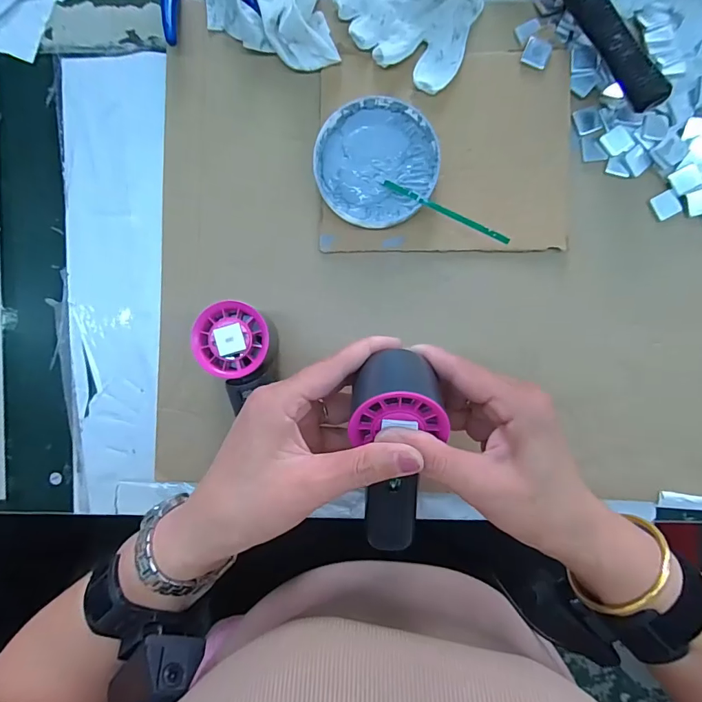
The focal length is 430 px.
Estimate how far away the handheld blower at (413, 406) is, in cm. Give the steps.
Opposite edges: (374, 353), (408, 546)
Physical span ≈ 13.3 cm
Span in pixels = sqrt((408 - 374)^2 + (546 - 353)^2) = 196 px
Distance from the camera = focal length * physical span / span in pixels = 430 * 13.3 / 196 = 29.2 cm
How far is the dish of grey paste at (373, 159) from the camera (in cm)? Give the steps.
Opposite edges: (376, 96), (376, 229)
Physical span ≈ 11.0 cm
Span in pixels = 229 - 96 = 133 px
Distance from the camera = focal length * physical span / span in pixels = 430 * 11.0 / 133 = 35.6 cm
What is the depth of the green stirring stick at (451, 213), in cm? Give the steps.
Opposite edges: (383, 182), (509, 242)
Physical span ≈ 11.0 cm
Span in pixels = sqrt((509 - 383)^2 + (242 - 182)^2) = 140 px
Distance from the camera = focal length * physical span / span in pixels = 430 * 11.0 / 140 = 33.8 cm
